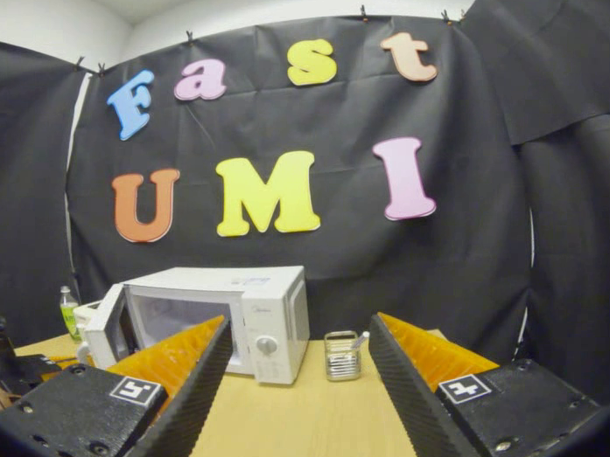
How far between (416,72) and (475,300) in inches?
36.75

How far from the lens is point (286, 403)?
0.454 m

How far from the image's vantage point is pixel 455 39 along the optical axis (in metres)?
0.773

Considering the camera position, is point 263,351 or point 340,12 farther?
point 340,12

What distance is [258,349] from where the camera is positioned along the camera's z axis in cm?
51.5

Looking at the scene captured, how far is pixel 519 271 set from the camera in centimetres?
74.1

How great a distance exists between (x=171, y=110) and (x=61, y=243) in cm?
80.2

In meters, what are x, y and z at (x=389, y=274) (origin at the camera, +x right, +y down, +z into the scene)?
(0.264, 0.165, 0.831)

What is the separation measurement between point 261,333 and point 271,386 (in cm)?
16.3

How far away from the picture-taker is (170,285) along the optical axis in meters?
0.596

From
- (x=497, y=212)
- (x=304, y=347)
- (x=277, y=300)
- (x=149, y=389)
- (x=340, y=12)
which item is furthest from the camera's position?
(x=340, y=12)

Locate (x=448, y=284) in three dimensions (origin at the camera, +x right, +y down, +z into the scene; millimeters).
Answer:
(461, 209, 800)

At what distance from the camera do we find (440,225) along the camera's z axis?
806 mm

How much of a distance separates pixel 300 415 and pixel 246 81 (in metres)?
1.168

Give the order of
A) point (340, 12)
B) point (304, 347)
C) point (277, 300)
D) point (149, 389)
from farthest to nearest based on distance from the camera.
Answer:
point (340, 12)
point (304, 347)
point (277, 300)
point (149, 389)

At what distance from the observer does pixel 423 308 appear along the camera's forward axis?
812mm

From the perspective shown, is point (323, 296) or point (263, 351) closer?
point (263, 351)

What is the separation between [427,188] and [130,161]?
1095 mm

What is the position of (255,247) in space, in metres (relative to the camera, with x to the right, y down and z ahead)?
(-0.158, 0.072, 0.897)

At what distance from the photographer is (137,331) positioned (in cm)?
59.3

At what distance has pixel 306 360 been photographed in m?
0.646

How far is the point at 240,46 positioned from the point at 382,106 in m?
0.661

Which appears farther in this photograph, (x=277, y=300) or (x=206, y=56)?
(x=206, y=56)
